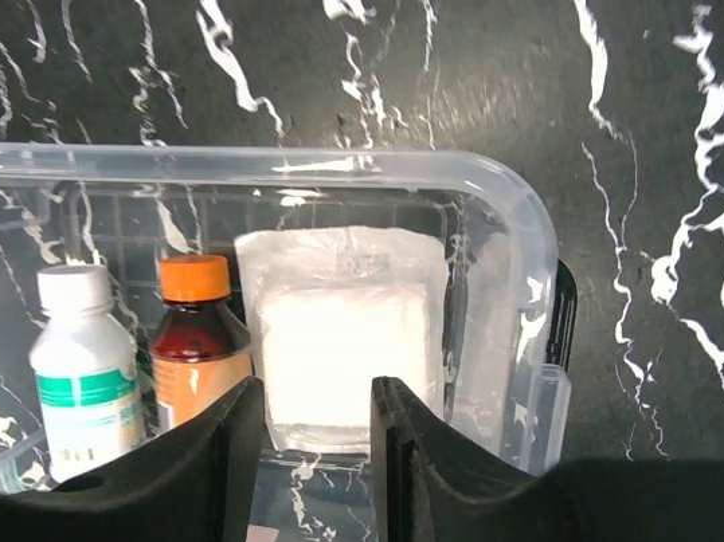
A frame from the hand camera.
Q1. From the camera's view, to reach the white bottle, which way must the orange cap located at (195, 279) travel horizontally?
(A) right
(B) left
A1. (B)

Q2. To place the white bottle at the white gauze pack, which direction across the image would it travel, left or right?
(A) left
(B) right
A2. (B)

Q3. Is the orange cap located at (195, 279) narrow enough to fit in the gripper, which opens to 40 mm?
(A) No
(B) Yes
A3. (B)

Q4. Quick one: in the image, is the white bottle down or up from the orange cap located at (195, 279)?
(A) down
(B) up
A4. (A)

